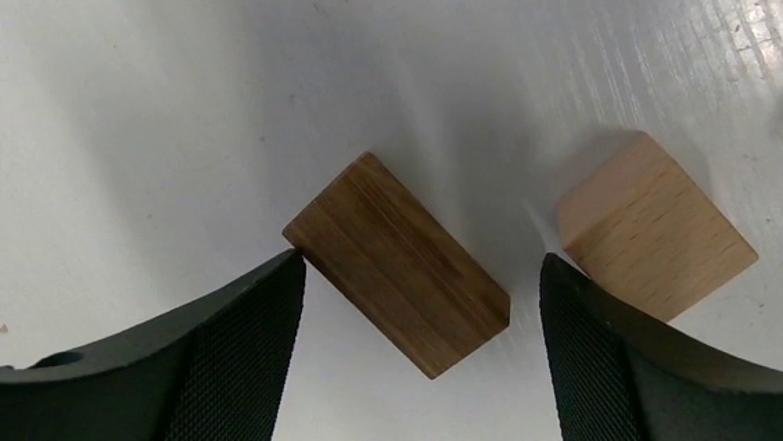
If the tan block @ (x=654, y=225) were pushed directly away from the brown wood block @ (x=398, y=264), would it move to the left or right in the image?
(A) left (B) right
B
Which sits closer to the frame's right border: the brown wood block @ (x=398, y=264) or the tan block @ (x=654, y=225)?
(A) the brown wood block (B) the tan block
B
